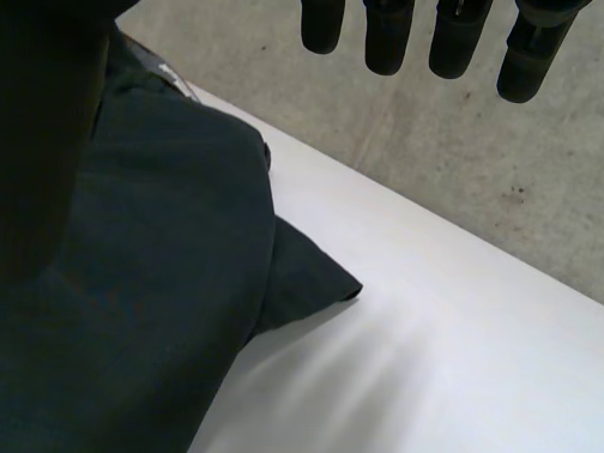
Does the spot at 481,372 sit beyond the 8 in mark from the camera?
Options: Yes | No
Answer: Yes
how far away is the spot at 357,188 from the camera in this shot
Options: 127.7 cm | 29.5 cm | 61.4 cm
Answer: 61.4 cm
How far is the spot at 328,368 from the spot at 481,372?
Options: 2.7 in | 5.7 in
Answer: 5.7 in
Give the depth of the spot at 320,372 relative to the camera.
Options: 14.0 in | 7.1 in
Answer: 14.0 in
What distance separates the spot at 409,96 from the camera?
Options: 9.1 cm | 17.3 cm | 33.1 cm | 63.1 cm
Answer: 63.1 cm
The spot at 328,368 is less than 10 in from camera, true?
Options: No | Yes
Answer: No
